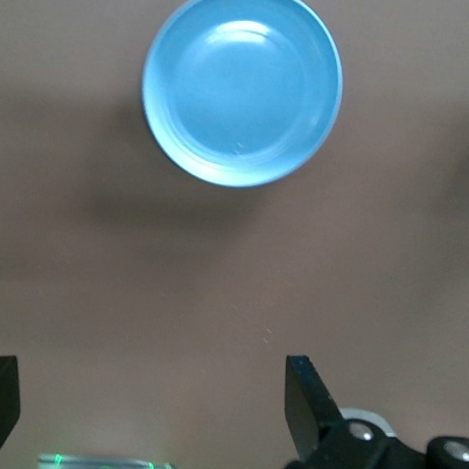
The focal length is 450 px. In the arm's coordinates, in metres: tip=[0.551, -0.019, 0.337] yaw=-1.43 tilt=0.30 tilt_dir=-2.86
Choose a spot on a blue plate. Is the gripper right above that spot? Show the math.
Blue plate: pixel (242, 81)
Going straight down, the gripper lands at: (158, 136)
Offset right in the picture: about 0.088 m
Offset up in the picture: about 0.051 m
Picture right, in the arm's axes = (cos(yaw), sin(yaw)) = (cos(-1.43), sin(-1.43)) = (0.140, -0.990)
Picture up, in the arm's axes = (-sin(yaw), cos(yaw)) = (0.990, 0.140)
Move = offset right * picture right + offset up * picture up = 0.088 * (0.140, -0.990) + 0.051 * (0.990, 0.140) = (0.063, -0.080) m
New position = tip + move = (0.551, -0.019) + (0.063, -0.080) = (0.614, -0.099) m
Distance to move = sqrt(0.063^2 + (-0.080)^2) = 0.102 m
Lined up (within 0.02 m)? 0.102 >= 0.02, so no
